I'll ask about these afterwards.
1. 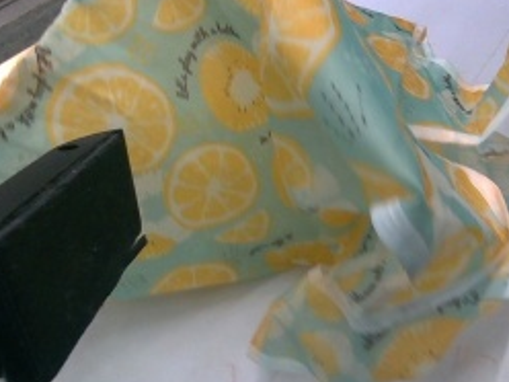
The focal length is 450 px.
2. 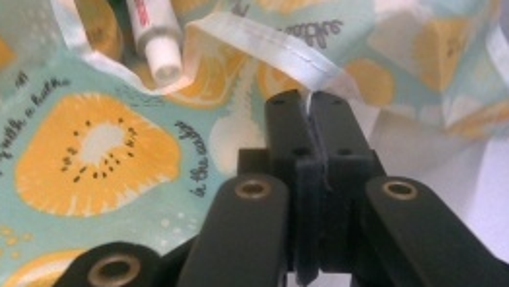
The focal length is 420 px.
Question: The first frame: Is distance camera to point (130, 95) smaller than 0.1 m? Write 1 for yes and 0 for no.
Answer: 0

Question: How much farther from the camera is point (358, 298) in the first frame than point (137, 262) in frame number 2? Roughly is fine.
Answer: 0.17 m

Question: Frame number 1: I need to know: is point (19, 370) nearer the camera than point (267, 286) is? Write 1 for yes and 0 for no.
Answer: 1

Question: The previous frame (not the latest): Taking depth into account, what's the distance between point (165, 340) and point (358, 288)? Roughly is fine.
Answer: 0.13 m

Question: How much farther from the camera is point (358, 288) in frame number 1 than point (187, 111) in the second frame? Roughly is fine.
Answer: 0.05 m

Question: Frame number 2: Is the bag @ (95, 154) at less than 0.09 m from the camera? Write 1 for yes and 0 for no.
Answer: 0

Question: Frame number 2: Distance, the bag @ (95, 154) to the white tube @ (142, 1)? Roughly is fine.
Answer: 0.07 m

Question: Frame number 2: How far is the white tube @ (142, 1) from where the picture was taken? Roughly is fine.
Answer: 0.19 m

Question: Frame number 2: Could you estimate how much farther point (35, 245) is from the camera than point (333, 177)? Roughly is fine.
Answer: 0.06 m

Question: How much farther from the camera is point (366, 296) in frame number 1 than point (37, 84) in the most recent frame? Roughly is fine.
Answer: 0.05 m

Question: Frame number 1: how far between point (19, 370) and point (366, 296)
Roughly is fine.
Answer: 0.19 m

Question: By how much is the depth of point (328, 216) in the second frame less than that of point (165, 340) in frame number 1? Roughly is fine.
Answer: 0.19 m

